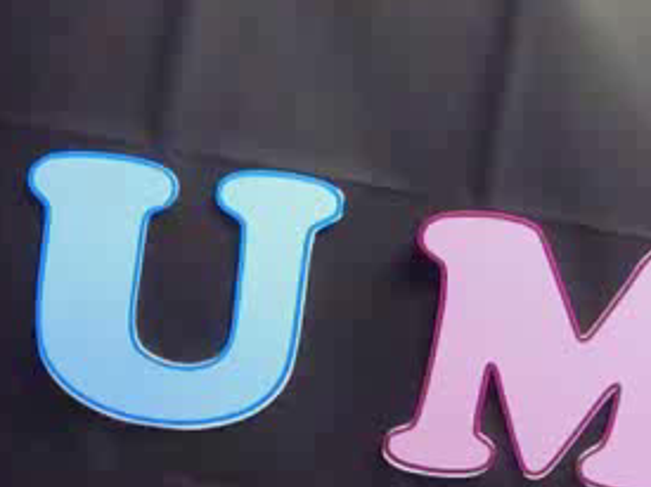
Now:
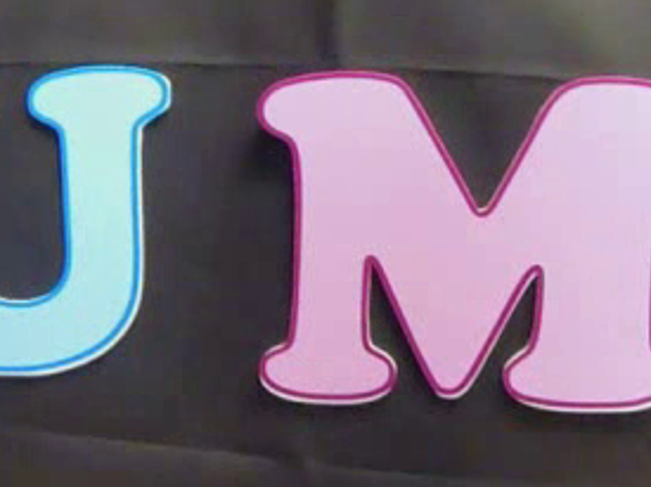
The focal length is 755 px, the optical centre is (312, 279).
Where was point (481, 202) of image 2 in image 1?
[583, 330]
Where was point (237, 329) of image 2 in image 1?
[364, 407]
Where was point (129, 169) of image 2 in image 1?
[299, 266]
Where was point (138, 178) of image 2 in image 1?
[306, 275]
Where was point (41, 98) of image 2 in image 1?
[229, 192]
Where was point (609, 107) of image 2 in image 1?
out of view
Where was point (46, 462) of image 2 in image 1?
out of view
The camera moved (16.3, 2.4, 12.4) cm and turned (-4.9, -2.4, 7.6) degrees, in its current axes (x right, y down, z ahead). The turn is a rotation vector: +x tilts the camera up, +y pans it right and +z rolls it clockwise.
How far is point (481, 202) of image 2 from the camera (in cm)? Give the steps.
In image 1: (583, 330)
Lens distortion: too large to triangulate
Depth ≈ 56.3 cm
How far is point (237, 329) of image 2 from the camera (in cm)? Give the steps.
In image 1: (364, 407)
Lens distortion: too large to triangulate
Depth ≈ 61.8 cm
